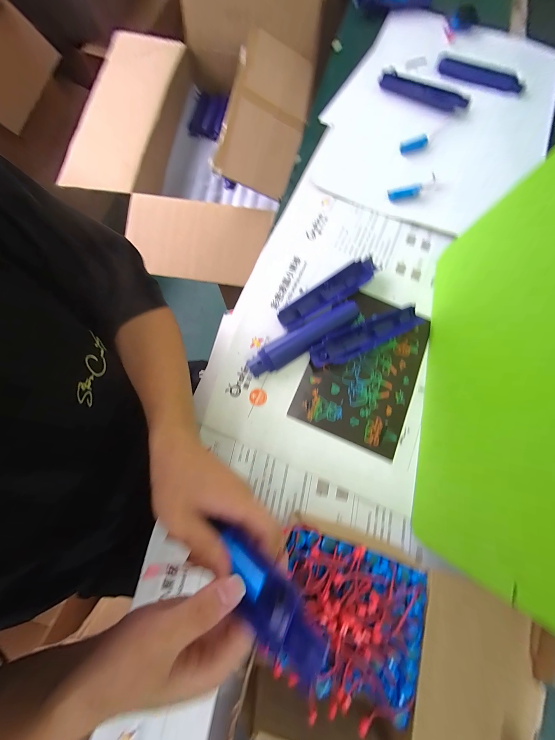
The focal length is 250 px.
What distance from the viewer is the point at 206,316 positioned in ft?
3.388

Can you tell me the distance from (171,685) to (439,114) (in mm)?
779

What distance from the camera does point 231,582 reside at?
0.541 ft

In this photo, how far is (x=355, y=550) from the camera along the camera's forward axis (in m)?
0.242

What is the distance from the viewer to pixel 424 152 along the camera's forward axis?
45.8cm

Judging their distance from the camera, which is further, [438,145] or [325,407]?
[438,145]

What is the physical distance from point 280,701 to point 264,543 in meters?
0.183

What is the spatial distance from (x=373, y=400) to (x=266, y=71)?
2.945 feet

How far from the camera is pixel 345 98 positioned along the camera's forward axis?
19.05 inches

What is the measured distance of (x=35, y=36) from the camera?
70.1 centimetres

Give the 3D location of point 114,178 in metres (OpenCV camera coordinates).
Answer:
(-0.514, -0.602, 0.791)

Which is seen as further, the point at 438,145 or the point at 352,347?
the point at 438,145

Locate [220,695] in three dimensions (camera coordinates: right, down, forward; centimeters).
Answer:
(-5.8, 33.2, 25.7)

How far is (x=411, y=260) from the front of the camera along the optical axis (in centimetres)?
38.6

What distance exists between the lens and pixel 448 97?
437 mm

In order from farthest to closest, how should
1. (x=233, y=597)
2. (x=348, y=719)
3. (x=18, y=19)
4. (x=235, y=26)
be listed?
(x=18, y=19) → (x=235, y=26) → (x=348, y=719) → (x=233, y=597)

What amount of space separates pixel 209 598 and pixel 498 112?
813 mm

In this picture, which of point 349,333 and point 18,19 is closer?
point 349,333

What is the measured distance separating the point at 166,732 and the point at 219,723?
50 mm

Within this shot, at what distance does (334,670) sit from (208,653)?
0.129m

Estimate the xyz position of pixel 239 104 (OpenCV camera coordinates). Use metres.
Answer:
(-0.088, -0.624, 0.592)

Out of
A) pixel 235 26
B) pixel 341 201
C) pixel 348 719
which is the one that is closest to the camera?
pixel 348 719

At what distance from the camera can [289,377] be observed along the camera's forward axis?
338 millimetres
